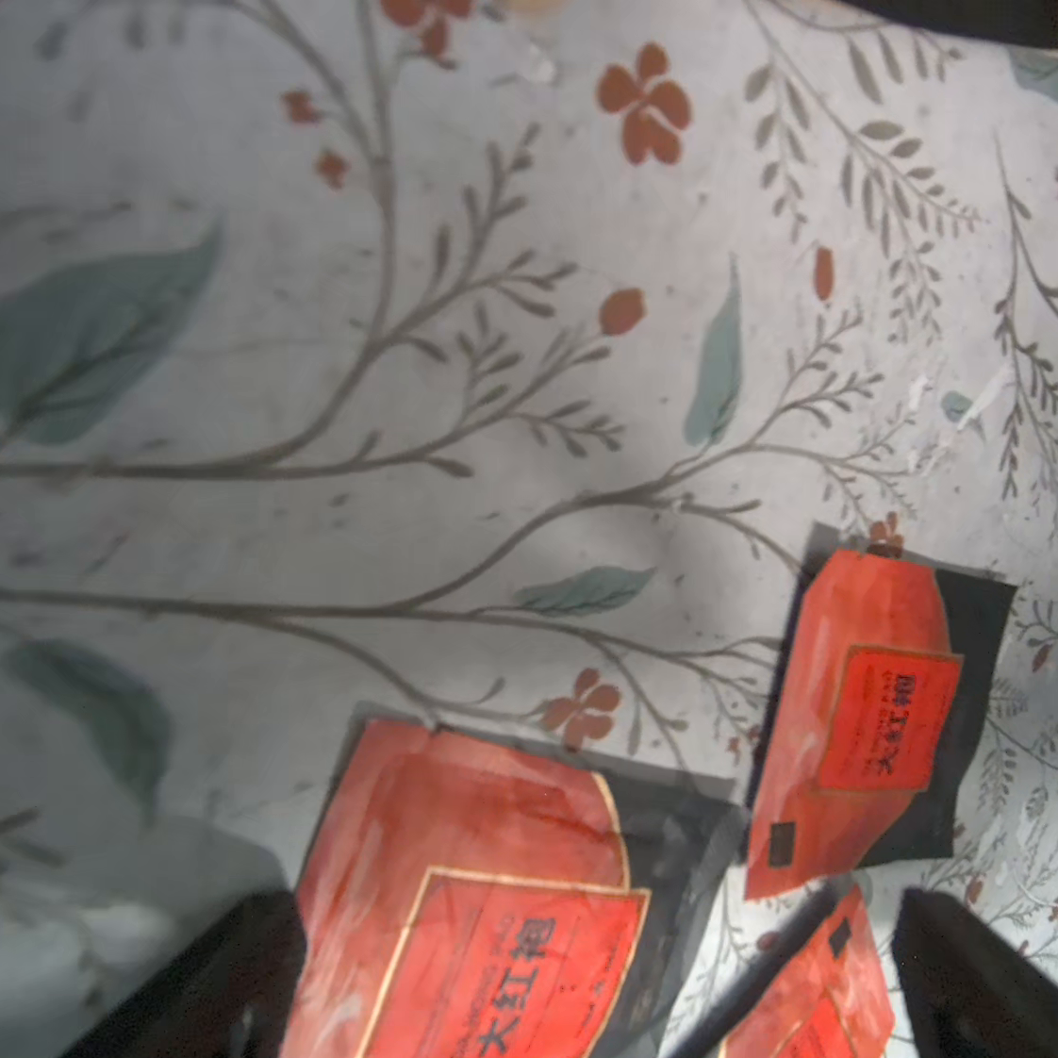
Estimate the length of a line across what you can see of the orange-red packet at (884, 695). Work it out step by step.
Physical size ≈ 7.9 cm
Edges: (842, 872), (916, 563)
Apparent size = √((916 − 842)² + (872 − 563)²) = 318 px
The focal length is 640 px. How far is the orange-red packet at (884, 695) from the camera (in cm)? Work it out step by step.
Depth = focal length × physical size ÷ apparent size = 640 × 7.9 ÷ 318 = 15.9 cm
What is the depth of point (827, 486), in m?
0.141
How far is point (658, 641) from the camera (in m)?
0.125
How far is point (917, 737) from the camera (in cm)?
17.2
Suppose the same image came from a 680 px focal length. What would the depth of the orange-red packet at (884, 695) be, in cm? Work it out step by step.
Depth = focal length × physical size ÷ apparent size = 680 × 7.9 ÷ 318 = 16.9 cm
